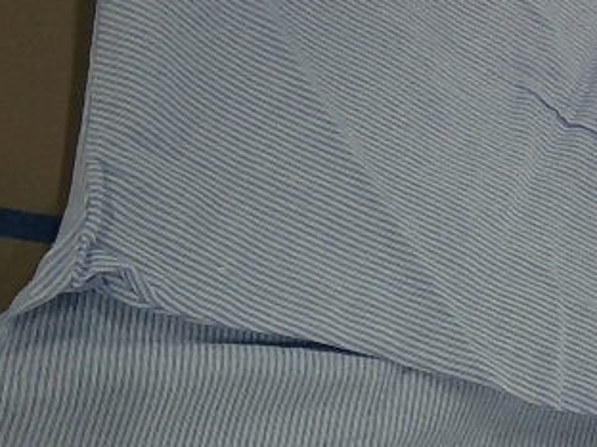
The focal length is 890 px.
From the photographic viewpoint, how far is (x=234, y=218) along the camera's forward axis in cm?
31.8

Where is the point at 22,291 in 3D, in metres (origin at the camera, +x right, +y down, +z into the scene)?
(-0.089, 0.022, 0.288)

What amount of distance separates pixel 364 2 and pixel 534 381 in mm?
162

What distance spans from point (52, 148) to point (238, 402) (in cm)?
10.8

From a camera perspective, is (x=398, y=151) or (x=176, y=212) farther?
(x=398, y=151)

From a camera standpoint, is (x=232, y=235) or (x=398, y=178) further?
(x=398, y=178)

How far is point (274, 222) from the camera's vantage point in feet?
1.054

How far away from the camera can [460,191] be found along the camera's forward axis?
345mm

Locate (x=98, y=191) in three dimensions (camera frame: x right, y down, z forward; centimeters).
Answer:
(-6.8, -1.1, 30.8)

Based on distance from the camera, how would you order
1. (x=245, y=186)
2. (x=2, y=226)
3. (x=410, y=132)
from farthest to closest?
(x=410, y=132)
(x=245, y=186)
(x=2, y=226)

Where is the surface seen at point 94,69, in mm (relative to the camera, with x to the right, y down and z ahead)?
(-72, -54, 323)

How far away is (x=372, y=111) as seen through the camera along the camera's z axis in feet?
1.135

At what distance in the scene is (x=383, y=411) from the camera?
308mm

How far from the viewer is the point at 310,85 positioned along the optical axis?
34.3 cm

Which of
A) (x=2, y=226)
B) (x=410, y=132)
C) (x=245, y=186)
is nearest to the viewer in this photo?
(x=2, y=226)

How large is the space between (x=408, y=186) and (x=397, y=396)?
0.081 metres

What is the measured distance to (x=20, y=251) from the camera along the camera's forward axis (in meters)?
0.296

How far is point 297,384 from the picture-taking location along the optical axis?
0.303 metres

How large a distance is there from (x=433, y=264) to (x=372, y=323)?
3.4cm

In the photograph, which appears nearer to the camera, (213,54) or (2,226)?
(2,226)

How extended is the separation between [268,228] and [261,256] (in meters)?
0.011

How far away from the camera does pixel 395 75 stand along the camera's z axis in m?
0.354

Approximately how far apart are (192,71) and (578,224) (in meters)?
0.162
